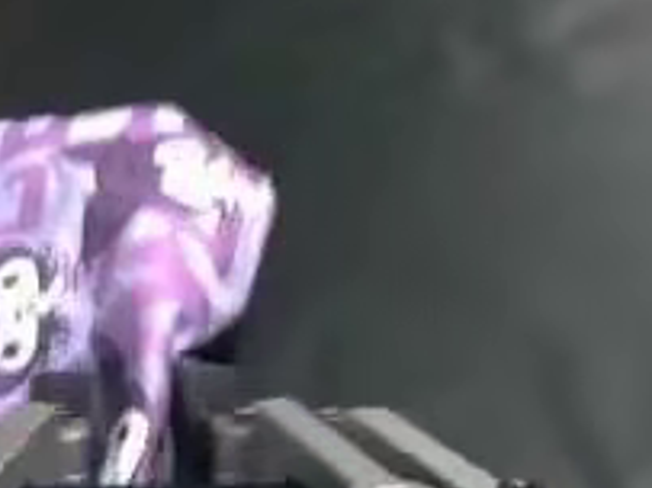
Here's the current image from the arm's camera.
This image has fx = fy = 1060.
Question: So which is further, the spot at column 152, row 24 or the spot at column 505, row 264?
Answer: The spot at column 152, row 24 sits farther back.

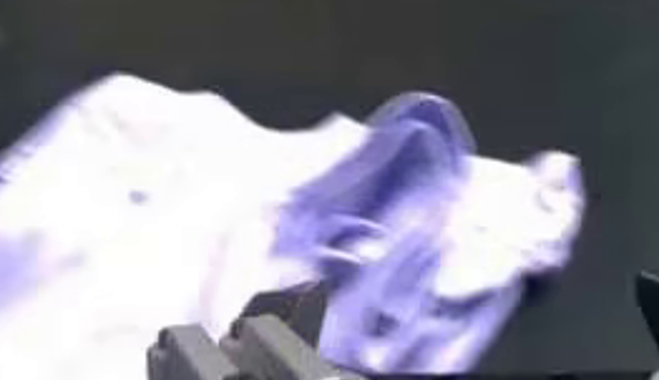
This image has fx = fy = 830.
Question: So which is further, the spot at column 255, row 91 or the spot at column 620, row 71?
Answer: The spot at column 255, row 91 sits farther back.

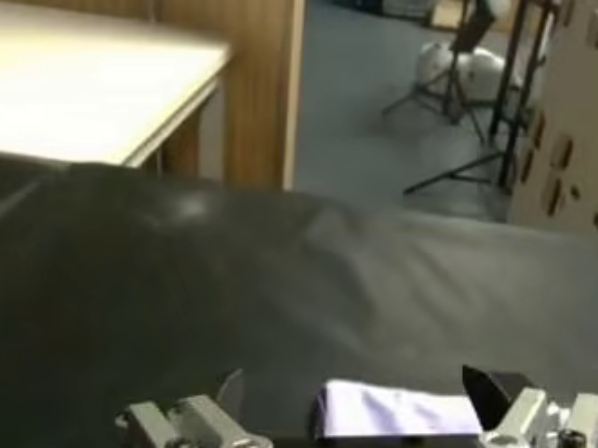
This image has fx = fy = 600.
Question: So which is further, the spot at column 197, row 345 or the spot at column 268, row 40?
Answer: The spot at column 268, row 40 sits farther back.

